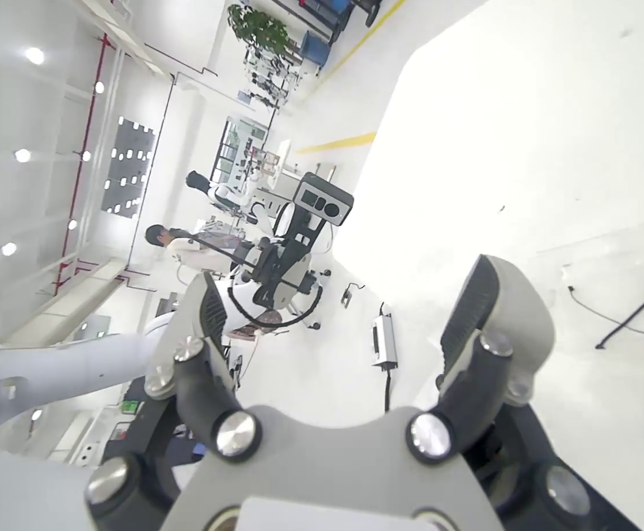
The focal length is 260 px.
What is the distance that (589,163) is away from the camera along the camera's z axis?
9.60 inches

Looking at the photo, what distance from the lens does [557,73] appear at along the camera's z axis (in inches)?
11.42

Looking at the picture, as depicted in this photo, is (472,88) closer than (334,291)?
Yes

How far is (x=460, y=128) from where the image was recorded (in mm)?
416

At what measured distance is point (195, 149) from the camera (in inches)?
239.36

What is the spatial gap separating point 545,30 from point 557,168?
0.713 feet

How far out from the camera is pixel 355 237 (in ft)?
2.158

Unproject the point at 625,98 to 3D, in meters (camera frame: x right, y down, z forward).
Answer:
(0.301, -0.166, 0.226)

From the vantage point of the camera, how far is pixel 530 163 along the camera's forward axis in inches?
11.70

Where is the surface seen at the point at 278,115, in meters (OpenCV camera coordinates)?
(-0.992, -3.496, 5.830)

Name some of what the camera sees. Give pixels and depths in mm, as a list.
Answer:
- thin black strip (629, 318): 198 mm

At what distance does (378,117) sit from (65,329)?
21.560 ft

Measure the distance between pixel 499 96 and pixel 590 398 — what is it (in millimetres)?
401

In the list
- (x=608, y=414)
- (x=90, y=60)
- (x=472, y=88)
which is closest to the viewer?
(x=608, y=414)

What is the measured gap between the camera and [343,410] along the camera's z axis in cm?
164.3

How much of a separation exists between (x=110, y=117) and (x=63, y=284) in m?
3.739

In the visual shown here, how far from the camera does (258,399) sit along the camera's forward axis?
10.642 ft

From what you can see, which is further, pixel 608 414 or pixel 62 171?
pixel 62 171
